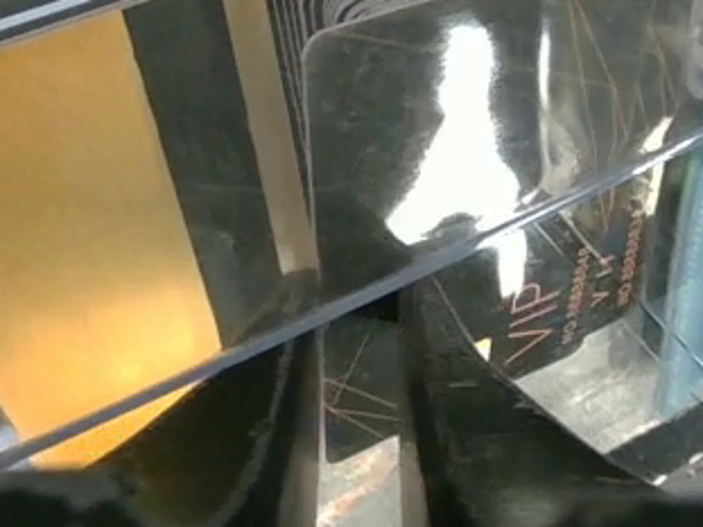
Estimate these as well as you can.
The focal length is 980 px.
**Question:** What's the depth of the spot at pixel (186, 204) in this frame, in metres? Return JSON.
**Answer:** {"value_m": 0.138}

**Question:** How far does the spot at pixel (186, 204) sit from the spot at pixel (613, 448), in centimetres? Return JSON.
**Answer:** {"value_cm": 20.0}

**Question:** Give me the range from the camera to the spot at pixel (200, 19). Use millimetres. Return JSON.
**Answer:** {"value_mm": 125}

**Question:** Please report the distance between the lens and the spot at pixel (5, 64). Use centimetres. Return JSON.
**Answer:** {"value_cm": 11.9}

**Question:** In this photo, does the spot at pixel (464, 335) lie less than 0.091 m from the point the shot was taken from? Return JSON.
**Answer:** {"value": false}

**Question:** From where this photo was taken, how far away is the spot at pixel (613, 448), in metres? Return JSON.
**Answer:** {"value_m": 0.298}

